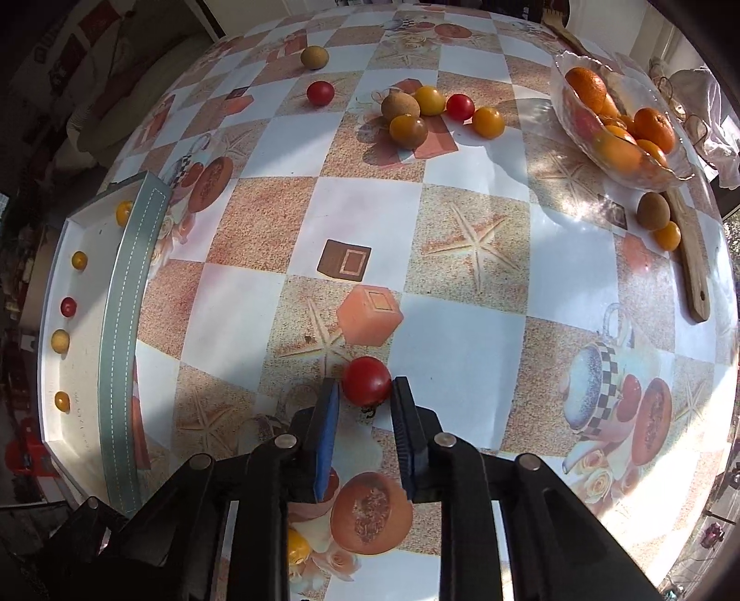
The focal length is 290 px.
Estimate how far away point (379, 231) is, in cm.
14.6
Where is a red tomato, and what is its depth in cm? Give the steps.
Location: (366, 380)
Opposite edges: (350, 402), (383, 363)
Apparent span = √((383 − 350)² + (402 − 363)²) = 51 px
Actual span ≈ 2.2 cm
Depth = focal length × actual span ÷ apparent span = 290 × 2.2 ÷ 51 = 12.5 cm
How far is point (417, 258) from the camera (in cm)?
13.9
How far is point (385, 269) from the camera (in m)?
0.14
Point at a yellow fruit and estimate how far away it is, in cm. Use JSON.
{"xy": [297, 550], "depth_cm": 10.6}
